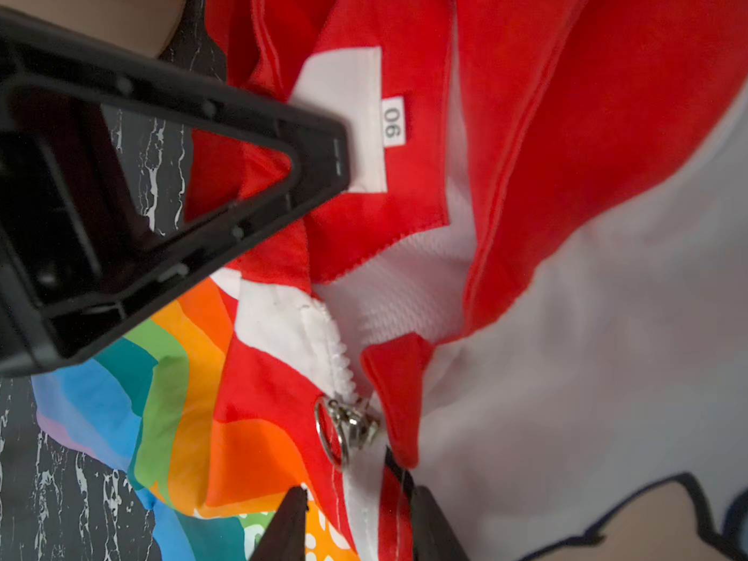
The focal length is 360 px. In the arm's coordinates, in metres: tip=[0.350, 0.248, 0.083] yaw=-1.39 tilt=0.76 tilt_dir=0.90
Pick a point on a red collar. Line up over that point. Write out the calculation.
Red collar: pixel (393, 211)
Spot straight below the gripper: (369, 498)
Error right in the picture ≈ 0.010 m
Error up in the picture ≈ 0.072 m
Picture right, in the arm's axes = (cos(yaw), sin(yaw)) = (cos(-1.39), sin(-1.39)) = (0.180, -0.984)
Picture up, in the arm's axes = (-sin(yaw), cos(yaw)) = (0.984, 0.180)
Move = error right × picture right + error up × picture up = 0.010 × (0.180, -0.984) + 0.072 × (0.984, 0.180) = (0.073, 0.003) m
Target = tip + move = (0.350, 0.248) + (0.073, 0.003) = (0.423, 0.251) m
Distance to move = √(0.073² + 0.003²) = 0.073 m
Already lined up (within 0.02 m)? 0.073 ≥ 0.02, so no
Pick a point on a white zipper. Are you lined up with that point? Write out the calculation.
White zipper: pixel (362, 508)
Spot straight below the gripper: (369, 498)
Error right in the picture ≈ -0.003 m
Error up in the picture ≈ -0.003 m
Picture right, in the arm's axes = (cos(yaw), sin(yaw)) = (cos(-1.39), sin(-1.39)) = (0.180, -0.984)
Picture up, in the arm's axes = (-sin(yaw), cos(yaw)) = (0.984, 0.180)
Move = error right × picture right + error up × picture up = -0.003 × (0.180, -0.984) + (-0.003) × (0.984, 0.180) = (-0.003, 0.002) m
Target = tip + move = (0.350, 0.248) + (-0.003, 0.002) = (0.347, 0.250) m
Distance to move = √((-0.003)² + 0.002²) = 0.004 m
Lined up (within 0.02 m)? 0.004 < 0.02, so yes
